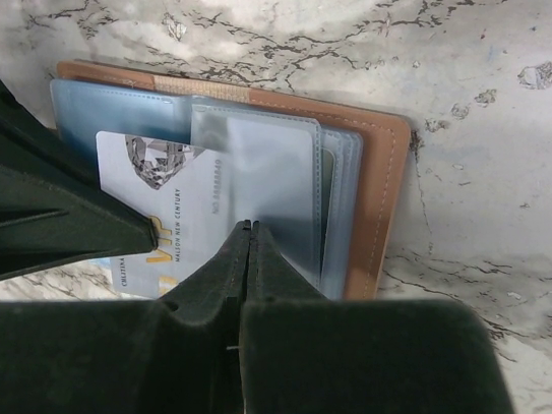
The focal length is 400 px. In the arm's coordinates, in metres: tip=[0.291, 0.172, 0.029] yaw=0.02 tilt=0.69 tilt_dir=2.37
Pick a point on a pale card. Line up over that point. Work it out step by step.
Pale card: pixel (140, 199)
Where the gripper would land: (277, 213)
Gap right in the image ≈ -0.050 m
Gap up in the image ≈ 0.006 m
Image right, in the arm's axes = (cos(yaw), sin(yaw)) = (cos(0.02), sin(0.02)) = (1.000, 0.020)
Image up, in the arm's axes = (-sin(yaw), cos(yaw)) = (-0.020, 1.000)
Move = gap right × image right + gap up × image up = -0.050 × (1.000, 0.020) + 0.006 × (-0.020, 1.000) = (-0.050, 0.005) m
Goal = tip + move = (0.291, 0.172) + (-0.050, 0.005) = (0.241, 0.177) m
Length of the move = √((-0.050)² + 0.005²) = 0.050 m
Already lined up (within 0.02 m)? 0.050 ≥ 0.02, so no
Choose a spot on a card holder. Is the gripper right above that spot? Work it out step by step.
Card holder: pixel (381, 187)
Where the gripper would land: (277, 213)
Gap right in the image ≈ 0.042 m
Gap up in the image ≈ 0.022 m
Image right, in the arm's axes = (cos(yaw), sin(yaw)) = (cos(0.02), sin(0.02)) = (1.000, 0.020)
Image up, in the arm's axes = (-sin(yaw), cos(yaw)) = (-0.020, 1.000)
Move = gap right × image right + gap up × image up = 0.042 × (1.000, 0.020) + 0.022 × (-0.020, 1.000) = (0.042, 0.023) m
Goal = tip + move = (0.291, 0.172) + (0.042, 0.023) = (0.333, 0.195) m
Length of the move = √(0.042² + 0.023²) = 0.048 m
Lined up (within 0.02 m)? 0.048 ≥ 0.02, so no
